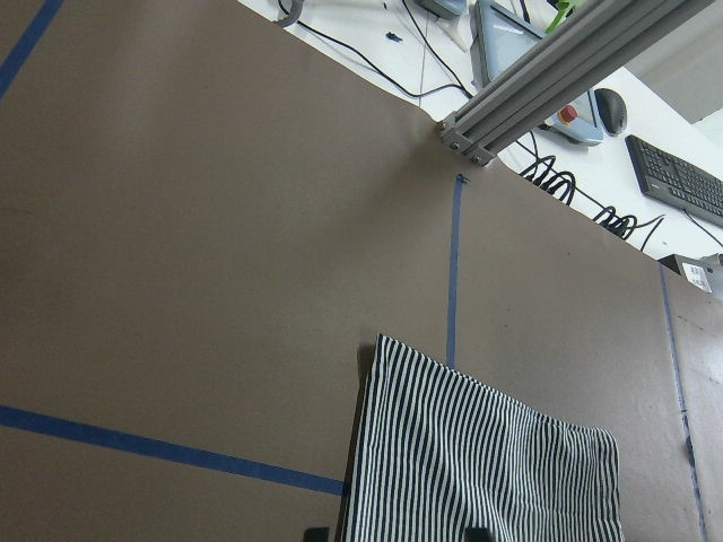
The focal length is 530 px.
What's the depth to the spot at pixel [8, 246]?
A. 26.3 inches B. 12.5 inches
B.
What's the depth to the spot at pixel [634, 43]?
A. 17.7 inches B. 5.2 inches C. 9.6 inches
A.
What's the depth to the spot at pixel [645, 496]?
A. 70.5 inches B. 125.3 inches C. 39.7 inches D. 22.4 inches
D.
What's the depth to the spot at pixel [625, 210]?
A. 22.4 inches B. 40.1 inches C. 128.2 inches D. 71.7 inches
B.
